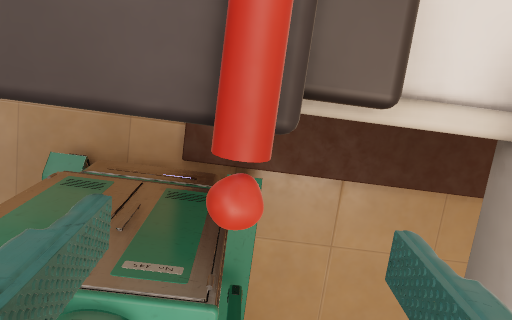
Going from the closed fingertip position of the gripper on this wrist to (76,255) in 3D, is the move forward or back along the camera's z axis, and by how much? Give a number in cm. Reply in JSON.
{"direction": "back", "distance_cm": 4.4}

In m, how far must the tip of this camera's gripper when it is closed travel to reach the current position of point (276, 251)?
1.189

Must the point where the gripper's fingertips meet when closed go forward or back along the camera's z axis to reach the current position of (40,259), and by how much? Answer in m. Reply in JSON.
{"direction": "back", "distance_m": 0.069}

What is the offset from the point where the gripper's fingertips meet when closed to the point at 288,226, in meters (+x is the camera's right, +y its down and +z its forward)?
(0.094, 0.156, 1.150)

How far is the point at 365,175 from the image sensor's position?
1.308m

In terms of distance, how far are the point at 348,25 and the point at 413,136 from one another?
1.089 m

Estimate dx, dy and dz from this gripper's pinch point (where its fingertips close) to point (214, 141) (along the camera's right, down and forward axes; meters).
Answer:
(-0.018, -0.043, 0.024)

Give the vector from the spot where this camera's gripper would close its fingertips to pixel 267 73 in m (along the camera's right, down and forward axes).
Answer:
(0.007, -0.073, 0.011)

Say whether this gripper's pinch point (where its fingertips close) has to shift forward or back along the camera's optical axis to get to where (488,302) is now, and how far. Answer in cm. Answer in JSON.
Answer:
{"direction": "back", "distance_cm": 6.0}

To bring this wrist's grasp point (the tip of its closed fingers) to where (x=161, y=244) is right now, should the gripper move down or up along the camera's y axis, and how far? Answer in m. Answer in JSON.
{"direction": "down", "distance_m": 0.094}

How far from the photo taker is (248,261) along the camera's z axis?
4.002 feet

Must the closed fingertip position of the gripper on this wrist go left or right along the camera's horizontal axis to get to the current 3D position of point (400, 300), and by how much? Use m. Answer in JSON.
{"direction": "right", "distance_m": 0.059}

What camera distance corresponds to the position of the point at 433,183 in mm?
1315

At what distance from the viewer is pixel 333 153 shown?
50.92 inches

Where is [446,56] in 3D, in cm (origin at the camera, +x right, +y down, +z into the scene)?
(13.1, -7.1, 32.7)

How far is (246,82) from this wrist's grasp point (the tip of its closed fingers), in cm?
7.0

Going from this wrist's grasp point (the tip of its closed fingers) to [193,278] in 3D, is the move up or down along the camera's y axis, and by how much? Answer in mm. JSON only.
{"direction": "down", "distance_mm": 123}

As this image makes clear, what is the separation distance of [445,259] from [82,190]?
1025 mm

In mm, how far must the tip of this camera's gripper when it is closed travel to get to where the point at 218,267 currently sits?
494

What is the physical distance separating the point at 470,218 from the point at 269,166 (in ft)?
1.960
